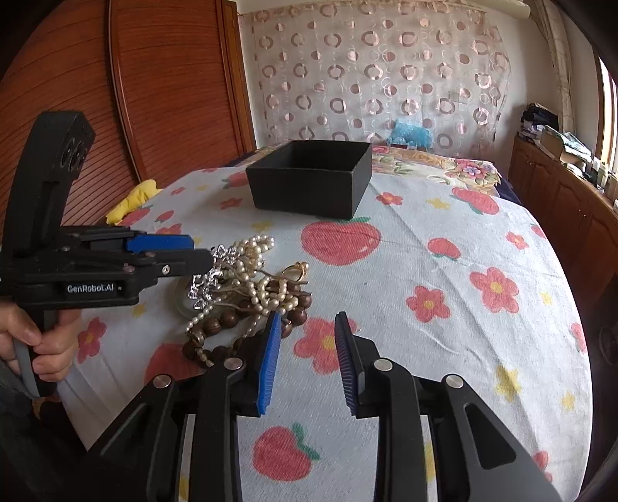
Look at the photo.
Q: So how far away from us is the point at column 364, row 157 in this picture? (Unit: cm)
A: 25.7 centimetres.
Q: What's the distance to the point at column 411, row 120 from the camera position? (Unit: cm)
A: 164.4 centimetres.
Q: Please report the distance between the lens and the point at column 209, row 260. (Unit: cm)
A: 15.8 centimetres.
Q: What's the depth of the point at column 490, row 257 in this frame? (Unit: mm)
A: 190 millimetres.
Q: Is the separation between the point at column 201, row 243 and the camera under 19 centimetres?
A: No.
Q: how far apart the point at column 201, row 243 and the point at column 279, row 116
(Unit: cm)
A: 223.1 centimetres.
